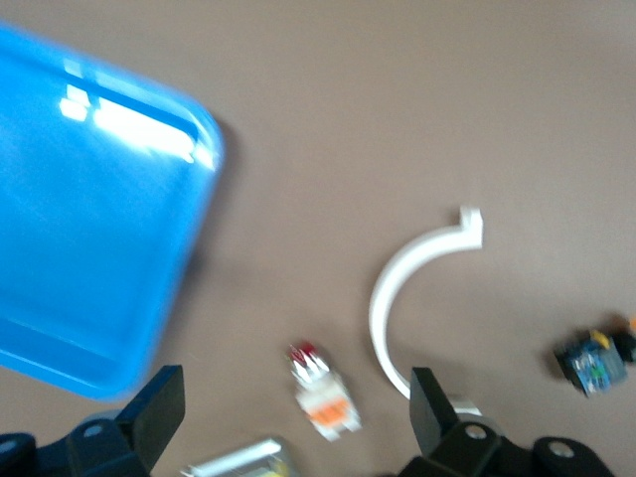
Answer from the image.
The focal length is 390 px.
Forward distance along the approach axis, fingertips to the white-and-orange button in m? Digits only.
0.151
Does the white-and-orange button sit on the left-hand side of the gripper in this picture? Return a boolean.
False
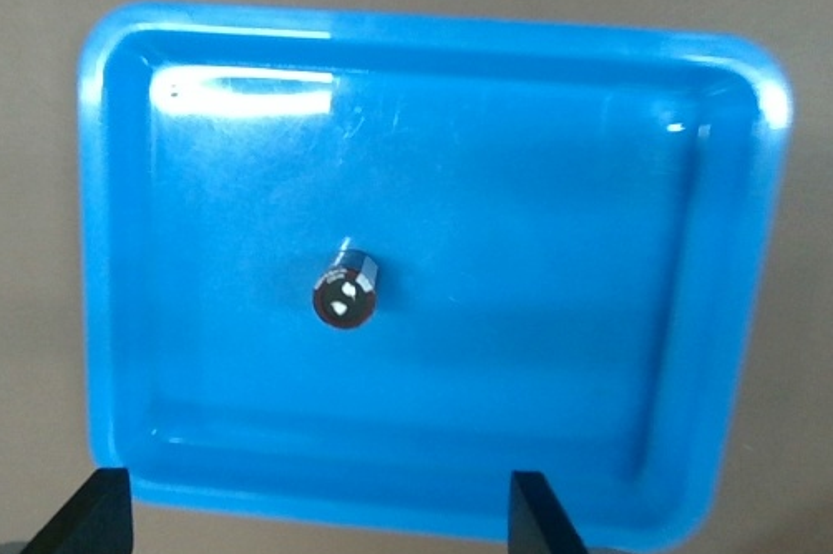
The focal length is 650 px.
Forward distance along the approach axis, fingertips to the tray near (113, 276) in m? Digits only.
0.173
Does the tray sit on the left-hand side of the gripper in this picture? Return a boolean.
True
